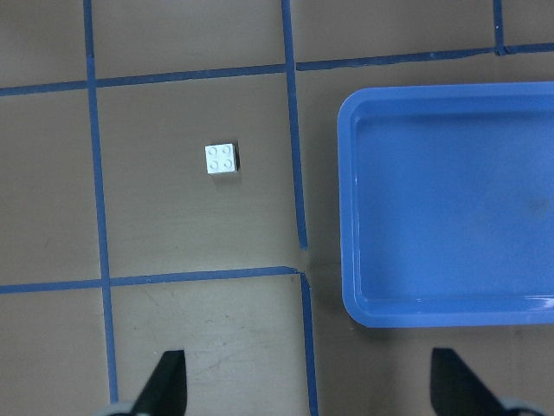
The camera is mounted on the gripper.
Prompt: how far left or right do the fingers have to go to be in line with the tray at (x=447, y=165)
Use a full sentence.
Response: The sideways correction needed to align the end effector with the tray is 7.3 inches right.

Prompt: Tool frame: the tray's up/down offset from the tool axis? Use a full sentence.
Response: In the gripper's frame, the tray sits relative to its pointing line, up or down, at 3.0 inches up.

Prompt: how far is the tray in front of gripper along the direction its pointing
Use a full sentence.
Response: Ignoring sideways offset, the tray is ahead of the fingertips along the tool axis by 12.5 inches.

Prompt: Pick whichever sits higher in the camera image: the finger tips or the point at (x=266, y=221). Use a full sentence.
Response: In the camera image, the point at (x=266, y=221) appears higher than the finger tips.

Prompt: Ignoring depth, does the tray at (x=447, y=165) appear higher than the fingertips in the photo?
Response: Yes.

